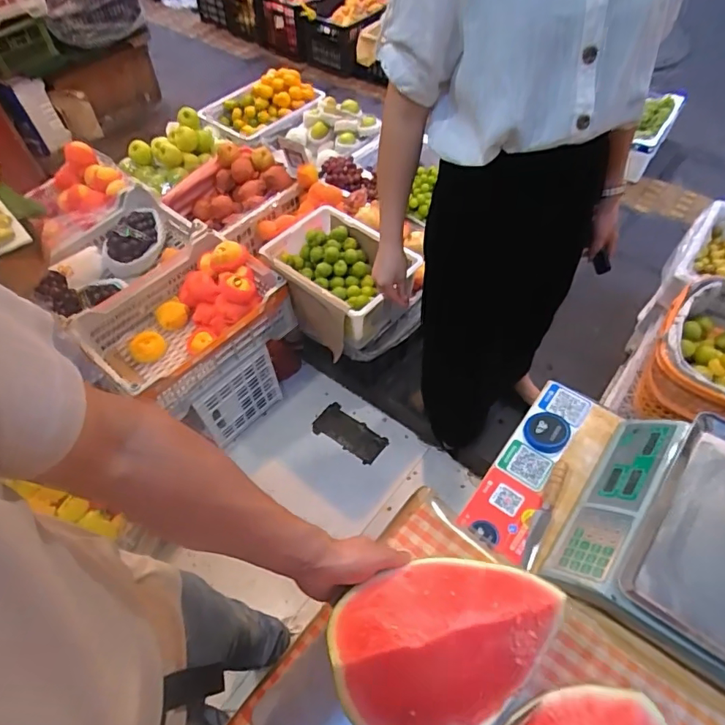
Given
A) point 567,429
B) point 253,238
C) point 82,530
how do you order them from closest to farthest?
1. point 82,530
2. point 567,429
3. point 253,238

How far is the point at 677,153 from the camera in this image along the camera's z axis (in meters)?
2.281

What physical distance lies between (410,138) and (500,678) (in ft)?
2.507

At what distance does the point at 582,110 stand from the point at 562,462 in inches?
21.18

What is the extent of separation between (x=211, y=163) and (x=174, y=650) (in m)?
1.881

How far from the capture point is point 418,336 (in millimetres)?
1628

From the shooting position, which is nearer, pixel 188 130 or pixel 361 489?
pixel 361 489

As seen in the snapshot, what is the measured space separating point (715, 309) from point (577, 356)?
488 mm

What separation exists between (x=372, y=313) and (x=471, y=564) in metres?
0.875

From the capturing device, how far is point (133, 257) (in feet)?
5.270

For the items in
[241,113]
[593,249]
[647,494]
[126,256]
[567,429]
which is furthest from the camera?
[241,113]

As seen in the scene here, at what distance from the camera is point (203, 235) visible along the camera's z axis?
1514mm

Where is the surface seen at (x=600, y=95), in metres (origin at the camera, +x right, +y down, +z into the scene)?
(0.315, -0.352, 0.675)

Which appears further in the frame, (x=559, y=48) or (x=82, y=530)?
(x=559, y=48)

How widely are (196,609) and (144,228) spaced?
1353 millimetres

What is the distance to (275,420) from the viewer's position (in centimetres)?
172.4

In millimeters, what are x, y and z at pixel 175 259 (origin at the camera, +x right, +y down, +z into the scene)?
(-577, -313, 1518)

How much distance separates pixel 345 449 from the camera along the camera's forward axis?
5.330 feet

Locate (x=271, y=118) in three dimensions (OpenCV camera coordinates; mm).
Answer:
(-407, -1072, 2223)

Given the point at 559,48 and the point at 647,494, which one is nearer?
the point at 559,48

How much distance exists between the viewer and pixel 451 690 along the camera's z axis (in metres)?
0.466

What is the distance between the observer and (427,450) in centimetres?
160.8

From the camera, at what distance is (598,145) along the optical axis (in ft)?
2.440
